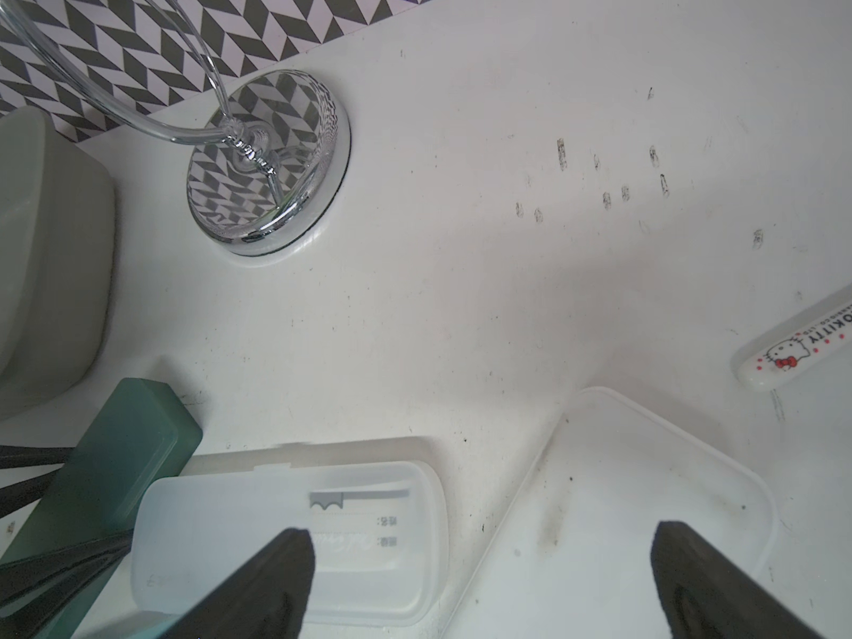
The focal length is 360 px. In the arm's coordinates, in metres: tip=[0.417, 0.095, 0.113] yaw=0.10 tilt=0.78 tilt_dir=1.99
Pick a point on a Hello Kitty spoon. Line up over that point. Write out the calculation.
Hello Kitty spoon: at (828, 327)
Spot straight below the gripper: (514, 484)
Offset right in the image ≈ 0.146 m
Offset up in the image ≈ 0.071 m
Image right, in the arm's axes = (cos(yaw), sin(yaw)) = (cos(0.10), sin(0.10)) = (0.995, 0.100)
Image up, in the arm's axes = (-sin(yaw), cos(yaw)) = (-0.100, 0.995)
Move = offset right × image right + offset up × image up = 0.146 × (0.995, 0.100) + 0.071 × (-0.100, 0.995) = (0.138, 0.085) m
Target = tip + move = (0.417, 0.095) + (0.138, 0.085) = (0.555, 0.180) m
Length of the move = √(0.138² + 0.085²) = 0.162 m
Lined up before moving (within 0.02 m)? 0.162 ≥ 0.02, so no
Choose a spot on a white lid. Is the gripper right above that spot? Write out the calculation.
White lid: at (630, 499)
Spot straight below the gripper: (514, 484)
Offset right in the image ≈ 0.051 m
Offset up in the image ≈ 0.001 m
Image right, in the arm's axes = (cos(yaw), sin(yaw)) = (cos(0.10), sin(0.10)) = (0.995, 0.100)
Image up, in the arm's axes = (-sin(yaw), cos(yaw)) = (-0.100, 0.995)
Move = offset right × image right + offset up × image up = 0.051 × (0.995, 0.100) + 0.001 × (-0.100, 0.995) = (0.051, 0.006) m
Target = tip + move = (0.417, 0.095) + (0.051, 0.006) = (0.468, 0.101) m
Length of the move = √(0.051² + 0.006²) = 0.051 m
Lined up (within 0.02 m)? 0.051 ≥ 0.02, so no
